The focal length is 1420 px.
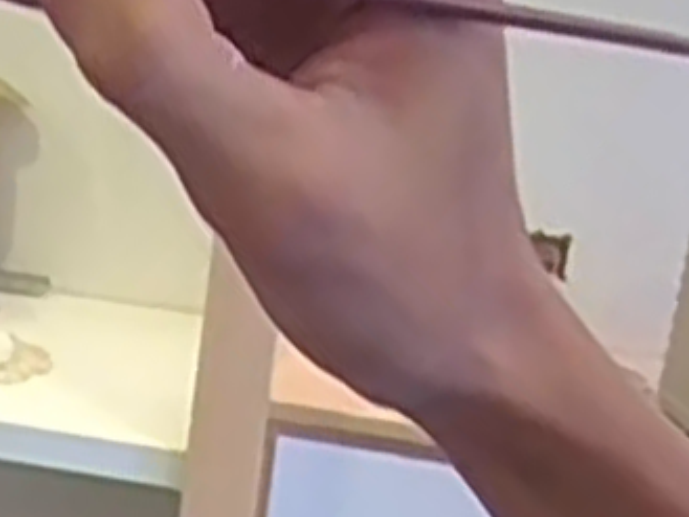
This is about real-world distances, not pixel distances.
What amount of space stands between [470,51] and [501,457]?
0.080 metres

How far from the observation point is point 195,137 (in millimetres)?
204

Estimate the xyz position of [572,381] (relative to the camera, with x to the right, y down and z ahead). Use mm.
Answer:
(41, 22, 258)

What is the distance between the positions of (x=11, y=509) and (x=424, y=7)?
1.791 metres

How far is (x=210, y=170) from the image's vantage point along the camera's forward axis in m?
0.209

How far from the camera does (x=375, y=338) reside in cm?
23.6

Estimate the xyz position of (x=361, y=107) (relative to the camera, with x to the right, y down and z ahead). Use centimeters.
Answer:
(0.3, -2.4, 22.3)

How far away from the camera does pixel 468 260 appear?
0.237 m

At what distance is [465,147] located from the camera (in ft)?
0.768

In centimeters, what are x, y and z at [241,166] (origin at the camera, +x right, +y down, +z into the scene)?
(-1.5, -1.3, 20.7)

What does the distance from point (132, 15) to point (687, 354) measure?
1.229 m

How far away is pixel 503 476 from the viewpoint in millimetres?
271

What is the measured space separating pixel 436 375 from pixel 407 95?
50mm

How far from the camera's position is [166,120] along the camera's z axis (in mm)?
202

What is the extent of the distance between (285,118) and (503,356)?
0.067 m

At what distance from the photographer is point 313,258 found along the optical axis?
0.219 meters

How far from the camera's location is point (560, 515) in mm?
272

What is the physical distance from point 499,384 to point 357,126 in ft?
0.189
